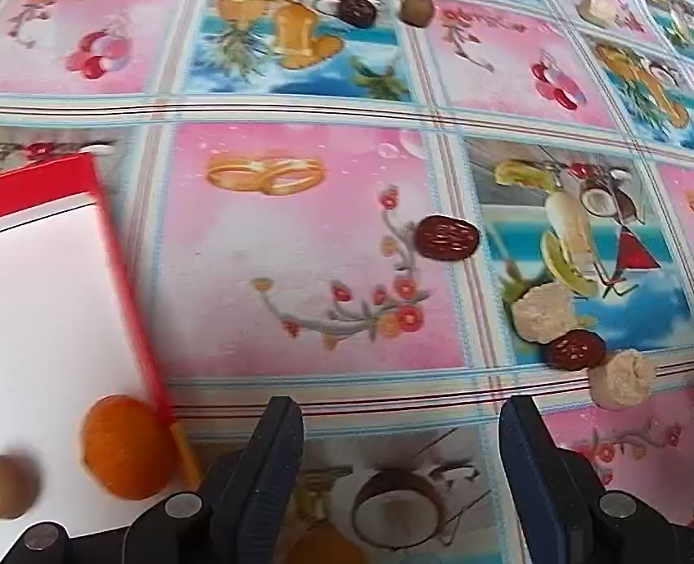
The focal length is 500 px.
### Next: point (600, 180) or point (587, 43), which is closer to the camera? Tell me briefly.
Point (600, 180) is closer.

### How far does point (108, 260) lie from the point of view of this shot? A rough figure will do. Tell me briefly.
The depth is 0.18 m.

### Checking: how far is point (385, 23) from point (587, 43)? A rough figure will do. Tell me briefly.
That's roughly 0.18 m.

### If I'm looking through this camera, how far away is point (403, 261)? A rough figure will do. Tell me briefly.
Roughly 0.22 m.

